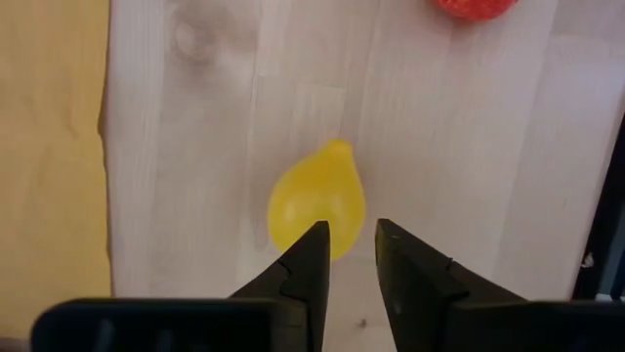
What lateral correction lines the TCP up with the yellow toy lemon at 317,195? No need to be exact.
left by 1 cm
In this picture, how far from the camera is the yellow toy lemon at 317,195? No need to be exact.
13 cm
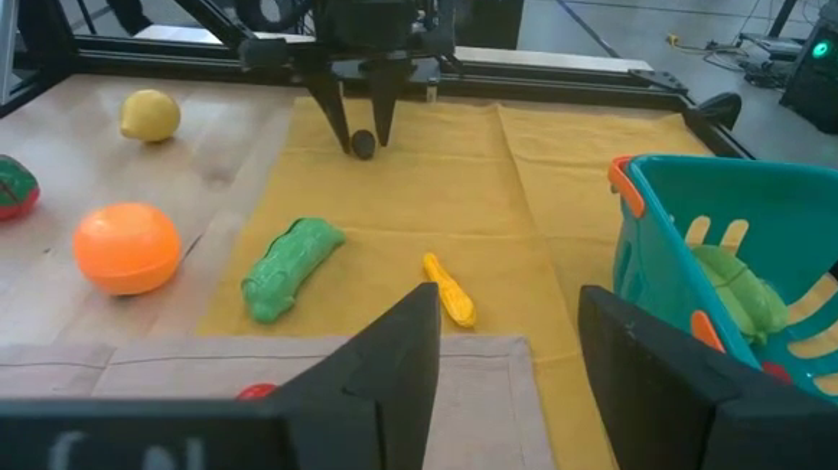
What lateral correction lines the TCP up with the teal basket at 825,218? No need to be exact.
right by 22 cm
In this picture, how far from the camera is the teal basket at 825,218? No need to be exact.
29 cm
